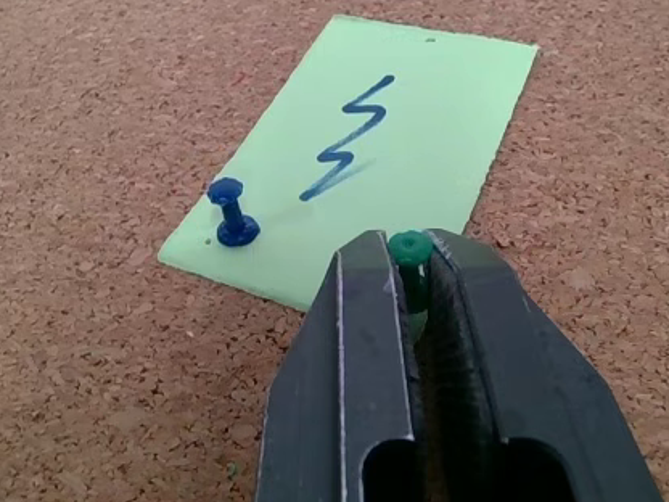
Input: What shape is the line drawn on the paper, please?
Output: The line is a zigzag.
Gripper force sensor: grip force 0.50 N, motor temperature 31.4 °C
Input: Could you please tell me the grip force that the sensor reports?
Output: The reported grip force is 0.50 N.
Input: how far is the small blue plastic pushpin at 232,211 from the tiny green pushpin at 410,251 in real life
Give it in cm. Round it.
Output: 4 centimeters.
Input: Could you estimate how far the tiny green pushpin at 410,251 is from the camera? Give it in cm. Round it.
Output: 10 centimeters.
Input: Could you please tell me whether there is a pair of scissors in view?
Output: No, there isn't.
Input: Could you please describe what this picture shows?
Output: A dark gripper holds a green pushpin over a cork surface, near a pale green piece of paper with a blue pushpin and a dark blue drawn mark on it.
Input: For my depth test, please say which of the surface at 354,330 and the surface at 20,306 is the farther object.
Output: The surface at 20,306.
Input: please estimate depth for the surface at 184,127
Give it in cm. Round it.
Output: 14 centimeters.
